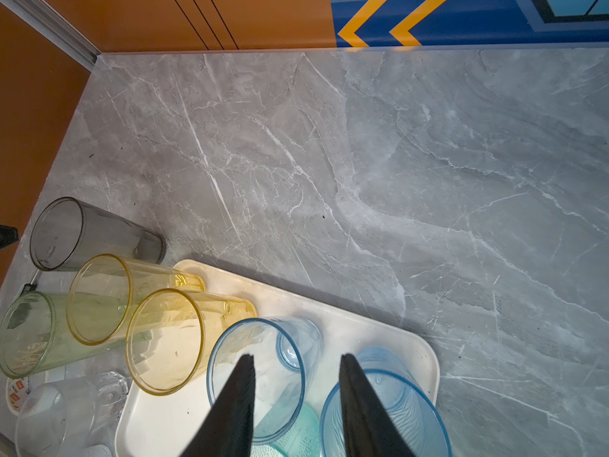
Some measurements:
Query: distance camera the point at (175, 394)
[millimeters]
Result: About 365 millimeters from the camera.
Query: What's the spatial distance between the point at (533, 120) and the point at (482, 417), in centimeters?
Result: Close to 33.1 centimeters.
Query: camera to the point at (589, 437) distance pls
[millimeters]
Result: Depth: 254 millimeters.
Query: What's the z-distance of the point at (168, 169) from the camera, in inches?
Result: It's roughly 18.0 inches from the lens.
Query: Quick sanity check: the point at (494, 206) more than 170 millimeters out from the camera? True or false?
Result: true
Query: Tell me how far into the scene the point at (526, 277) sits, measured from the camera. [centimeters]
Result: I'd say 29.1 centimeters.
